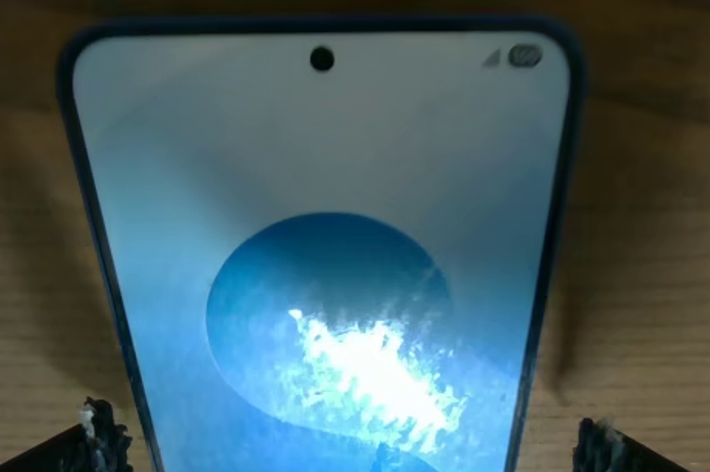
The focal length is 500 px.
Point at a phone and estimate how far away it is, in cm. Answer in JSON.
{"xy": [324, 159], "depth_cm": 7.7}
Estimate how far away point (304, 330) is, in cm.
9.0
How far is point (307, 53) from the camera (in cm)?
7.1
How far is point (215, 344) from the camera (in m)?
0.090
